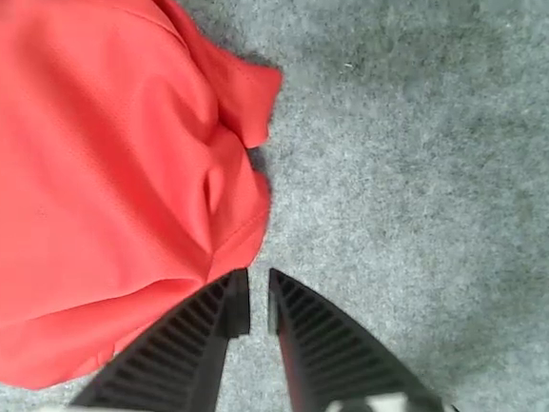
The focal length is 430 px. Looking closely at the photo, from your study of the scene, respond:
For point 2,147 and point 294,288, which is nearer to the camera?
point 294,288

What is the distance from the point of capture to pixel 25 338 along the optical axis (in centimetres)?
18.2

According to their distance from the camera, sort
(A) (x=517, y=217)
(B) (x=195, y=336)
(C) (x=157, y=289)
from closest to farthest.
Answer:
(B) (x=195, y=336) → (C) (x=157, y=289) → (A) (x=517, y=217)

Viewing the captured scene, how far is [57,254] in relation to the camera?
166 millimetres

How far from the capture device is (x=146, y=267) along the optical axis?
0.165m

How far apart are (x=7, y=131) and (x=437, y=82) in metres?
0.182

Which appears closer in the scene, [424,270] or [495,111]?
[495,111]

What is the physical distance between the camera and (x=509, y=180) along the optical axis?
0.217 metres

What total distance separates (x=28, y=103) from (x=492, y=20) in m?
0.195

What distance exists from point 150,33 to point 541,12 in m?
0.171

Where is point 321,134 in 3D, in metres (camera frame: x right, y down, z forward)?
(0.023, -0.035, 0.212)

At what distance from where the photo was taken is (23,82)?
0.145 m

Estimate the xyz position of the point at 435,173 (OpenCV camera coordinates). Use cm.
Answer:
(8.1, -1.6, 21.7)

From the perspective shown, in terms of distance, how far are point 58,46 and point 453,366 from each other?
25.0 cm

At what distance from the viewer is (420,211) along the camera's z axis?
222 millimetres

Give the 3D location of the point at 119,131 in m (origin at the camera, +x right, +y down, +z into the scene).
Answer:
(-0.058, -0.028, 0.162)

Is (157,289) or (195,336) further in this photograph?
(157,289)

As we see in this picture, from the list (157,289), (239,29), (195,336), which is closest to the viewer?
(195,336)

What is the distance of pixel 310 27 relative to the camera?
0.198m

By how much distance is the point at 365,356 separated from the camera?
88 millimetres

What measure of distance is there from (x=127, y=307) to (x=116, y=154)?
0.065 m

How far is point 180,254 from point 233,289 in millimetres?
56

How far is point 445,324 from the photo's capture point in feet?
0.787
